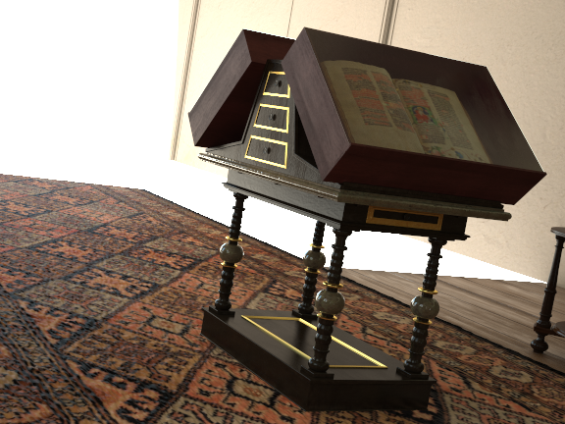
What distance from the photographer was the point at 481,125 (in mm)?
4687

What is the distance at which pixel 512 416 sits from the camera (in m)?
5.12

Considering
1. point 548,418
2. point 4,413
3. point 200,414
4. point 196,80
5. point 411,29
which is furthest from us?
point 196,80

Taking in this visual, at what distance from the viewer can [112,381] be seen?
4440 mm

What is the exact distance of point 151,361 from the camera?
489 cm

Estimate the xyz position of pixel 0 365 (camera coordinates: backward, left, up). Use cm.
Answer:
(-434, 143, -78)

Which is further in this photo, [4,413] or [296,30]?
[296,30]

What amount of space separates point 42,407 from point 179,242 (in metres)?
5.23

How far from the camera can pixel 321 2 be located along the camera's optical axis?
1597 cm

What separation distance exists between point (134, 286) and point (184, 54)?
49.6 feet

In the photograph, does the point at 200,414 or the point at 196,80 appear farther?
the point at 196,80

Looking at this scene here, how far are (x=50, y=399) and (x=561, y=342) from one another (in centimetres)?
497

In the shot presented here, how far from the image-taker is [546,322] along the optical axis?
6995 millimetres

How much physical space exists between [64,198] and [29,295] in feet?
17.2

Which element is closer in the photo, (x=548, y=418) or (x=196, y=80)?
(x=548, y=418)

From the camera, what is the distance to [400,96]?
177 inches

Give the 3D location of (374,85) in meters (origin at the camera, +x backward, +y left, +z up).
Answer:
(-4.44, -0.46, 0.64)

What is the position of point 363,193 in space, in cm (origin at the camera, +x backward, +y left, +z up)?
(-430, -39, 9)

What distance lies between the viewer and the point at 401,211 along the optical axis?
459 centimetres

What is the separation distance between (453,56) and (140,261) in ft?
22.8

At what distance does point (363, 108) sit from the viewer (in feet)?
14.0

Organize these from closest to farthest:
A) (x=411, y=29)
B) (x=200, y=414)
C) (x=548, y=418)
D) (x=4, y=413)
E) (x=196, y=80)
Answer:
(x=4, y=413) < (x=200, y=414) < (x=548, y=418) < (x=411, y=29) < (x=196, y=80)

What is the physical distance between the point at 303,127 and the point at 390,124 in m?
0.43
